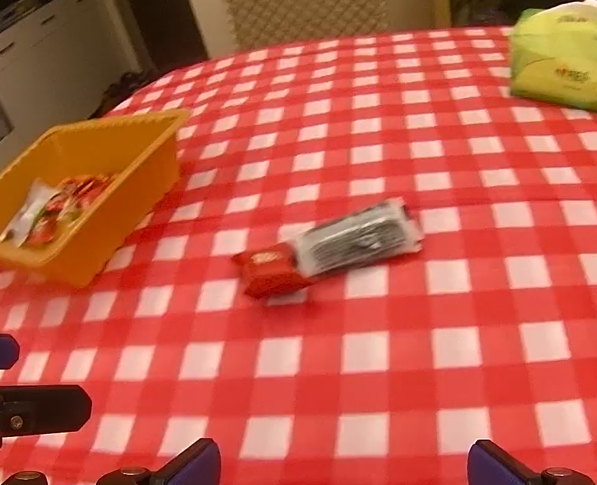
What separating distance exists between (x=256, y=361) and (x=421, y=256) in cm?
13.3

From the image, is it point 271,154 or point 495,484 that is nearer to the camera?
point 495,484

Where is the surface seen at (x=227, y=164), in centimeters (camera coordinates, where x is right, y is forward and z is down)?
(-7.3, 48.3, -8.1)

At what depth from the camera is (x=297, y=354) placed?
290mm

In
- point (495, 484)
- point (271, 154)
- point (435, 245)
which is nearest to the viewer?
point (495, 484)

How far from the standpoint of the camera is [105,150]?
1.734 feet

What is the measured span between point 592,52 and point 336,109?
0.279m

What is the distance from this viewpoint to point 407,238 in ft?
1.058

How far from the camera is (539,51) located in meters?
0.412

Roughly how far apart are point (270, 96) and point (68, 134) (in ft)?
0.847

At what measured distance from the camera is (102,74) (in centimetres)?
282.4

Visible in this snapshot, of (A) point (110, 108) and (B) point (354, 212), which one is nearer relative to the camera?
(B) point (354, 212)

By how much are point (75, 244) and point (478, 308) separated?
308mm

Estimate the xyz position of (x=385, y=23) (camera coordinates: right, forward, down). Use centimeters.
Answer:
(21.4, 117.5, -59.7)

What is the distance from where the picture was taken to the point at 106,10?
2.799m

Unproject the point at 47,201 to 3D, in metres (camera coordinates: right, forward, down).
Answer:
(-0.301, 0.517, -0.060)

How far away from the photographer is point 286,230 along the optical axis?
37.5 centimetres

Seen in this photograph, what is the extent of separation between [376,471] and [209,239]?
23.7 centimetres

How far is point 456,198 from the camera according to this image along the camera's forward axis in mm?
358

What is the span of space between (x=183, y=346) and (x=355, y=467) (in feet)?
0.496

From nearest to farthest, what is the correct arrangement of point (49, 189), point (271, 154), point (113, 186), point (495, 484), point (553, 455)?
point (495, 484) → point (553, 455) → point (113, 186) → point (271, 154) → point (49, 189)

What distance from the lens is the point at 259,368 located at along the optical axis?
0.290 meters

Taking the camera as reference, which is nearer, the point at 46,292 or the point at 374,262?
the point at 374,262
